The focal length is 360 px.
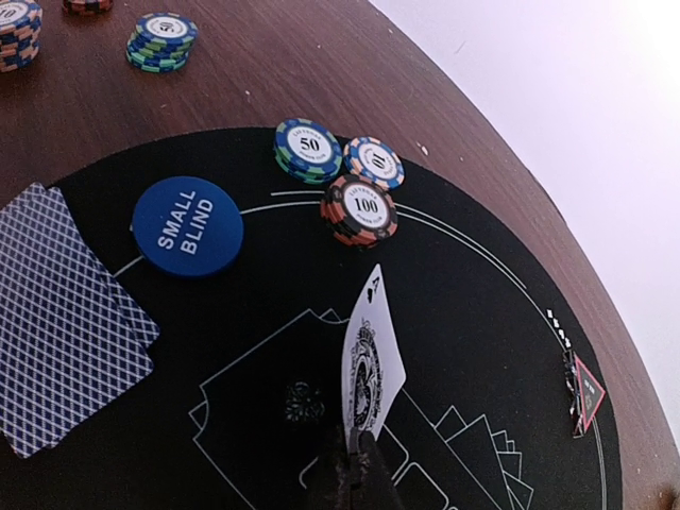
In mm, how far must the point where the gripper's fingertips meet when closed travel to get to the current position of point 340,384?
54

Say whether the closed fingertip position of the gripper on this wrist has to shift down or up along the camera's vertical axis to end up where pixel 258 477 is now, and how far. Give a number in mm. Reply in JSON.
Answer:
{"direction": "down", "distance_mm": 27}

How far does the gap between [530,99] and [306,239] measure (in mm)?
339

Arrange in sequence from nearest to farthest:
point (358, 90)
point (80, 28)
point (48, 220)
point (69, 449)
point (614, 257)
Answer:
point (69, 449) → point (48, 220) → point (80, 28) → point (358, 90) → point (614, 257)

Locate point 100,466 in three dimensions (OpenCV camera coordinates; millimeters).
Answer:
(-81, 71, 85)

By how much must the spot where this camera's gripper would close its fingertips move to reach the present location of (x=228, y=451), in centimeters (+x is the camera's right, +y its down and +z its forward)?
(-4.3, 1.7, 1.9)

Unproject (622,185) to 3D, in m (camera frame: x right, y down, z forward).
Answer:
(0.313, -0.076, 0.320)

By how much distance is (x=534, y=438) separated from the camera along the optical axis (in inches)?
7.45

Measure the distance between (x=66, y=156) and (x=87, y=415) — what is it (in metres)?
0.112

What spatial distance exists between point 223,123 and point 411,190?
12.5 centimetres

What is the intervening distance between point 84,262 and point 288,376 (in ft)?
0.297

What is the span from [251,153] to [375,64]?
7.66 inches

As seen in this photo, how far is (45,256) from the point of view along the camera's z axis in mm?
102

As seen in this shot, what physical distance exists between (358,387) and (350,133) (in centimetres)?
17.4

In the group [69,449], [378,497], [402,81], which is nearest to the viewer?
[378,497]

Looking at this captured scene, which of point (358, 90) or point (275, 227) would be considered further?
point (358, 90)

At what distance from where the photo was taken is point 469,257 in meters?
0.232

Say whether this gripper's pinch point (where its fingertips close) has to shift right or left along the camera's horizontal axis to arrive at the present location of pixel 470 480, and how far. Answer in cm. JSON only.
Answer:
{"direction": "right", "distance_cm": 6.3}

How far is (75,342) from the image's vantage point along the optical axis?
0.321 ft

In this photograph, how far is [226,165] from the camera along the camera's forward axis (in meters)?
0.168

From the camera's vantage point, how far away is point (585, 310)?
30.8 cm

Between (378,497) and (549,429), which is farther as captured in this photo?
(549,429)

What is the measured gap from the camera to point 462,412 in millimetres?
171

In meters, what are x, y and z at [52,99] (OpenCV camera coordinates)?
(-0.152, -0.079, 0.132)

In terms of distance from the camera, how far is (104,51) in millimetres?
161

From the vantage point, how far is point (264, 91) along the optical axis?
211 millimetres
